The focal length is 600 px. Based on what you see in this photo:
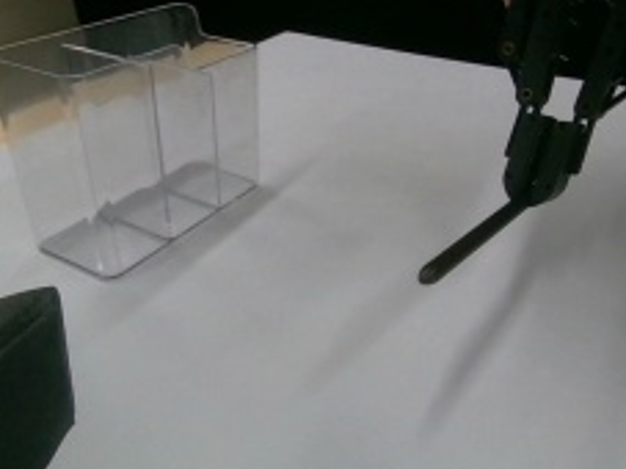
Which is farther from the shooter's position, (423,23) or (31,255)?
(423,23)

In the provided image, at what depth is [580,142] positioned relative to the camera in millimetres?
267

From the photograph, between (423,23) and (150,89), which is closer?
(150,89)

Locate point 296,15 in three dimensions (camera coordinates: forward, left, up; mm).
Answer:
(1262, 35, 452)

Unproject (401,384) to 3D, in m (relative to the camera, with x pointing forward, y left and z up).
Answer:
(0.238, -0.035, -0.060)

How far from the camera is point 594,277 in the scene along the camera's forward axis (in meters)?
0.306

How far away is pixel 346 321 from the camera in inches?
10.63

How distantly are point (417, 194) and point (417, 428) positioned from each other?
18.4cm

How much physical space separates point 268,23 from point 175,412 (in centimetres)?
120.6

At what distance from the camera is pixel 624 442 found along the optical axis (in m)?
0.217

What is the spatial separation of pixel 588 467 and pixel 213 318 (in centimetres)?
16.1

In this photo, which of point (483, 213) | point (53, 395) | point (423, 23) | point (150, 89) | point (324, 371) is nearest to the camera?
point (53, 395)

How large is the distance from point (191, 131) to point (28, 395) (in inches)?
9.56

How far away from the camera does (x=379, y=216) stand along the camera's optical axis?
351 mm

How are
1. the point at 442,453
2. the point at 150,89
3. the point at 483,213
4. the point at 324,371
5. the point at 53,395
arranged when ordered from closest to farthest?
the point at 53,395
the point at 442,453
the point at 324,371
the point at 150,89
the point at 483,213

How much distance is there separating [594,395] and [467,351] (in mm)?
52

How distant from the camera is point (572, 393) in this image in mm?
238

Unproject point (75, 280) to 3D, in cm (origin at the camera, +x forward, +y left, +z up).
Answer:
(29.0, 11.6, -2.2)

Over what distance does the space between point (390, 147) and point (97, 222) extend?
230 millimetres

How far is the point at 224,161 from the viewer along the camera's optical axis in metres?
0.338

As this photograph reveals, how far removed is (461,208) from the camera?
362 mm

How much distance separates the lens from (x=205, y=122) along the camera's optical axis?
12.32 inches

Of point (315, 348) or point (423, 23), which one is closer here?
point (315, 348)
